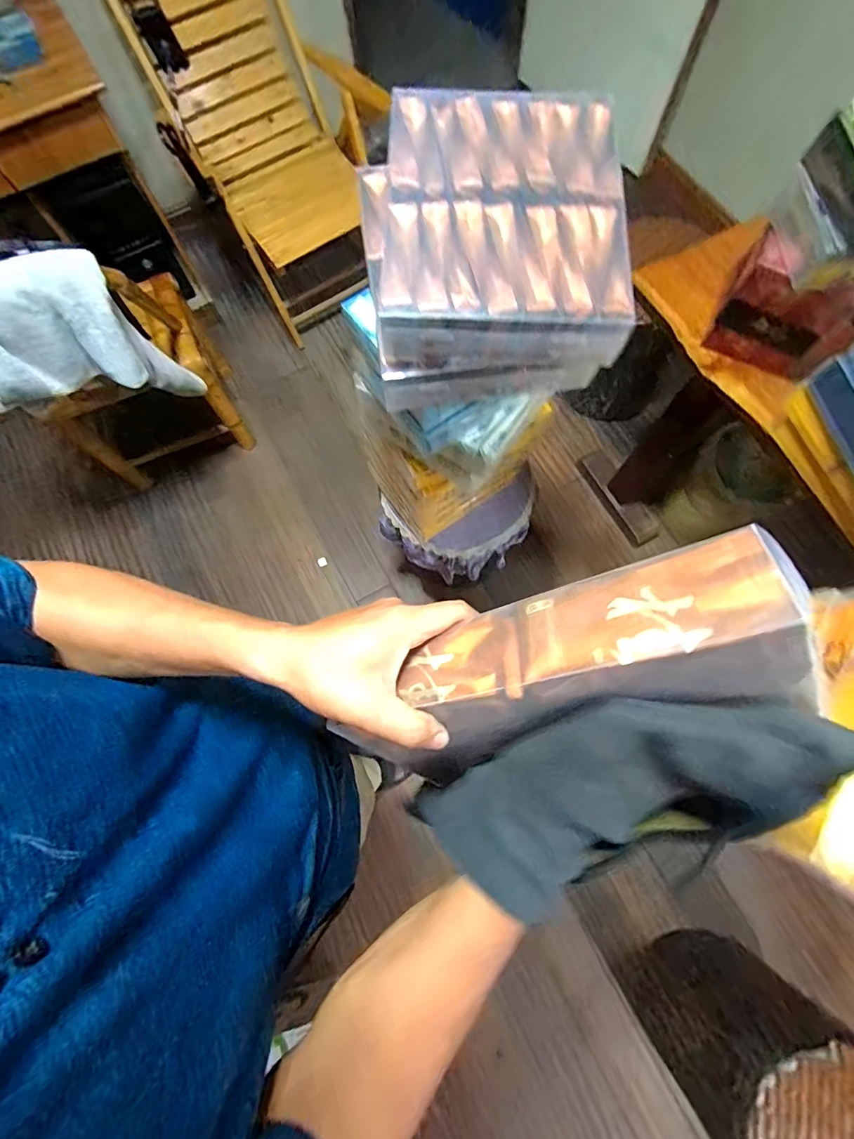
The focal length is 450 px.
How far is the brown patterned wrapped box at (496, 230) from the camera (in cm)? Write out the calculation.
Opposite edges: (472, 90), (472, 398)
True size ≈ 31.4 cm
Apparent size = 398 - 90 = 308 px
Depth = focal length × true size / apparent size = 450 × 31.4 / 308 = 45.9 cm
